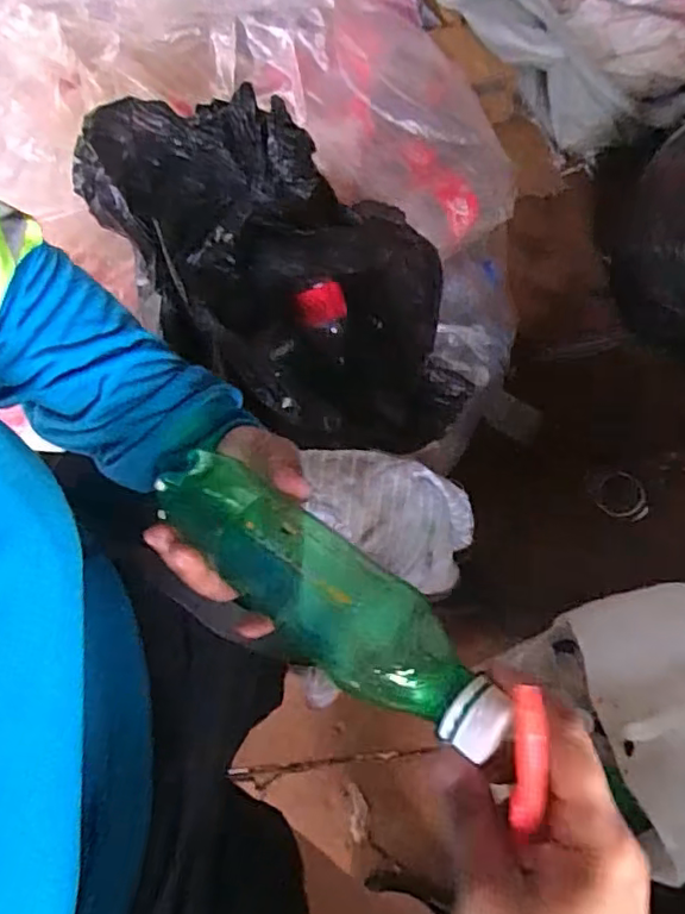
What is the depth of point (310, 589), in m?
0.290
